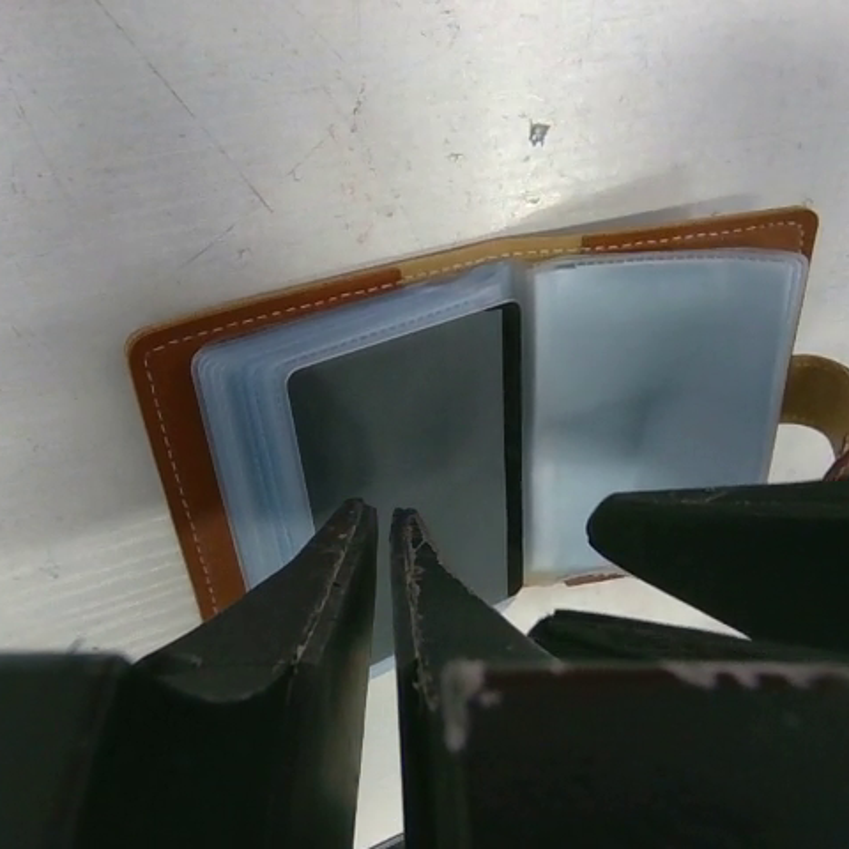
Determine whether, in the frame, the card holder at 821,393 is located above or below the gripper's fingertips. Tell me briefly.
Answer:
The card holder at 821,393 appears above the gripper's fingertips in the frame.
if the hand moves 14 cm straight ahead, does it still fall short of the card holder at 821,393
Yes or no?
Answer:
No
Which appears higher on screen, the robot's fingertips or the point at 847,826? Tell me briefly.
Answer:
The robot's fingertips are higher in the photo.
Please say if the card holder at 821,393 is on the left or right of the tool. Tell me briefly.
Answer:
My answer: right.
